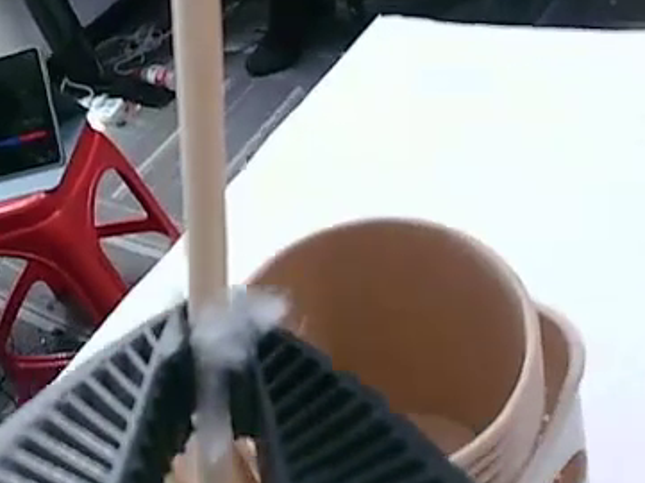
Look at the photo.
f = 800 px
Give the depth of the spot at <229, 101> relative to the camera.
198cm.

Give the depth of the spot at <29, 322> relative to the camera.
155cm.

Give the depth of the spot at <211, 299> relative to the camera.
12cm.

Give the depth of the spot at <102, 426> relative to the camera.
10cm.

Give the depth of the spot at <411, 262> relative to the camera.
22cm.

Give the depth of the spot at <95, 276> relative to the camera.
121cm.

Estimate depth: the spot at <404, 458>.
10cm.

Work out how far the spot at <211, 299> is from the spot at <229, 101>.
190cm.

